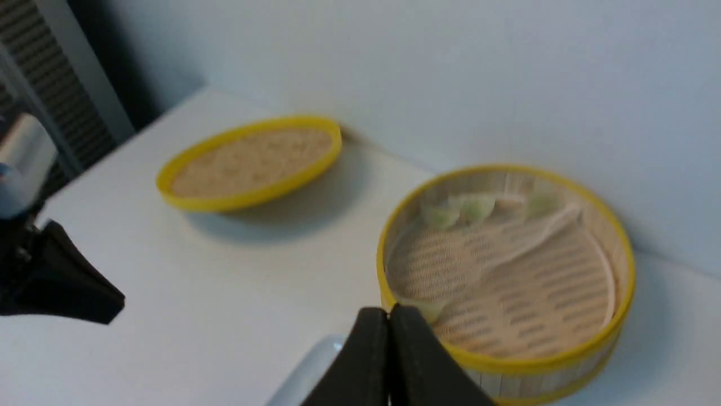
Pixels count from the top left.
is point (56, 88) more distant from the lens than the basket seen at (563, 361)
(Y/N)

Y

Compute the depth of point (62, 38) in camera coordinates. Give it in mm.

about 859 mm

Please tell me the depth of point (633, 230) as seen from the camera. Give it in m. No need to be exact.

about 0.59 m

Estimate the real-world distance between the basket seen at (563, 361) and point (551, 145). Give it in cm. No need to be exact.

about 26 cm

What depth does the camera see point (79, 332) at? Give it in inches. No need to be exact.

about 23 in

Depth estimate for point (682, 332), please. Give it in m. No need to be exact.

about 0.50 m

